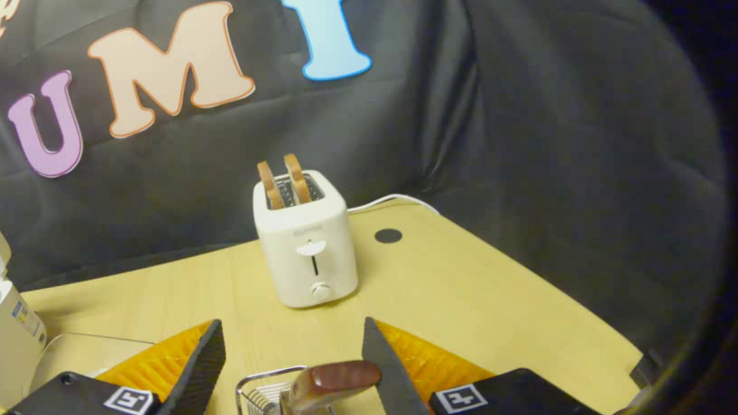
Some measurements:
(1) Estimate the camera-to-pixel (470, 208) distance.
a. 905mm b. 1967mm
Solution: a
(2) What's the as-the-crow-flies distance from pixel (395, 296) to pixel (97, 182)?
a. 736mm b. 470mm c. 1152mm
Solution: a
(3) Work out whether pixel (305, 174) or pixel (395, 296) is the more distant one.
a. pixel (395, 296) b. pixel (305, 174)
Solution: b
